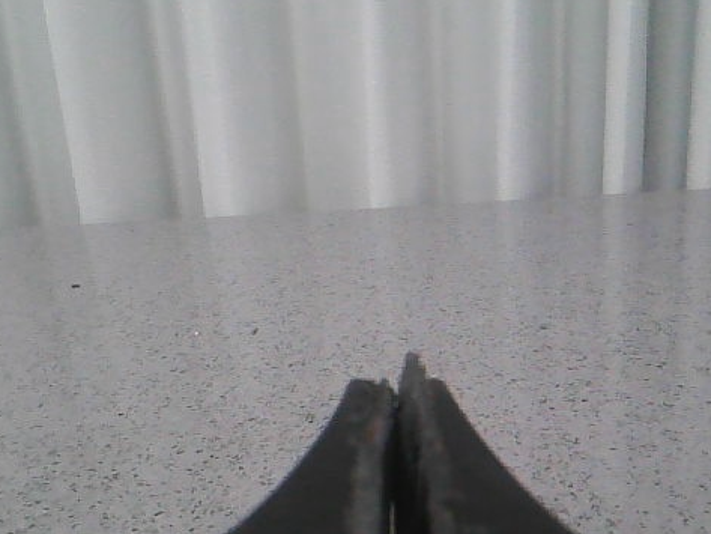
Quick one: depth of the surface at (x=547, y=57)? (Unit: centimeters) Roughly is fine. Roughly 72 cm.
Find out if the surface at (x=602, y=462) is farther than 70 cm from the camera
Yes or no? No.
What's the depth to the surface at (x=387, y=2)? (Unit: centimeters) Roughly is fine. Roughly 70 cm.
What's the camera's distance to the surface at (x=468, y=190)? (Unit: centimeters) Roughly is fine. Roughly 77 cm.
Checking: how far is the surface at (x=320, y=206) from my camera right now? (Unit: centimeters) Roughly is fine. Roughly 78 cm.
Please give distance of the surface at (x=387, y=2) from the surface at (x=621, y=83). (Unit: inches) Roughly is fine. Roughly 10 in.
